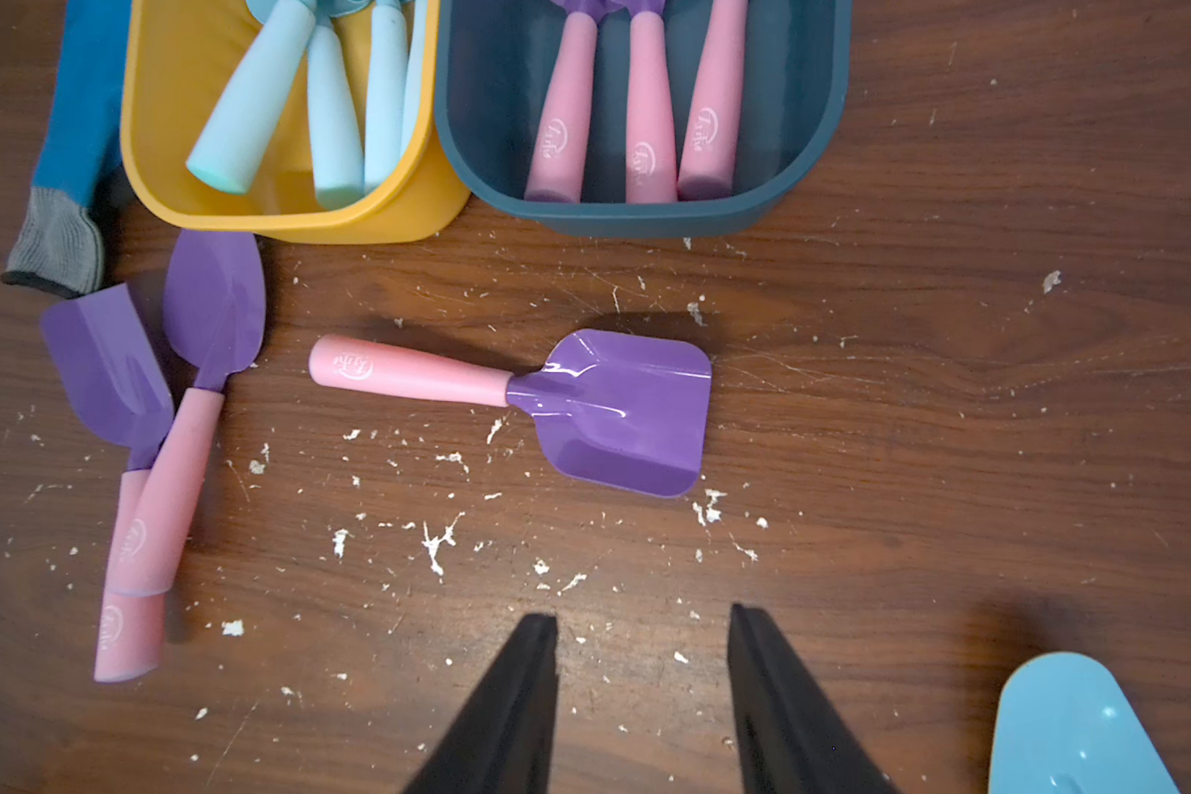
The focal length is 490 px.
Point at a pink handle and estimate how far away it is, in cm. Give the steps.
Pixel: (356, 365)
Opposite edges: (310, 357), (506, 387)
Size in the image = sqrt((506 - 310)^2 + (387 - 357)^2) = 198 px
Physical size ≈ 10.3 cm
Distance = focal length * physical size / size in the image = 490 * 10.3 / 198 = 25.5 cm
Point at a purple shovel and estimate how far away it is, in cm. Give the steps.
Pixel: (615, 399)
Opposite edges: (310, 370), (705, 423)
Size in the image = sqrt((705 - 310)^2 + (423 - 370)^2) = 399 px
Physical size ≈ 20.4 cm
Distance = focal length * physical size / size in the image = 490 * 20.4 / 399 = 25.1 cm
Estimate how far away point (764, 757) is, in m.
0.074
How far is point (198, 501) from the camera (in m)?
0.299
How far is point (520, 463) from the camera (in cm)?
26.6
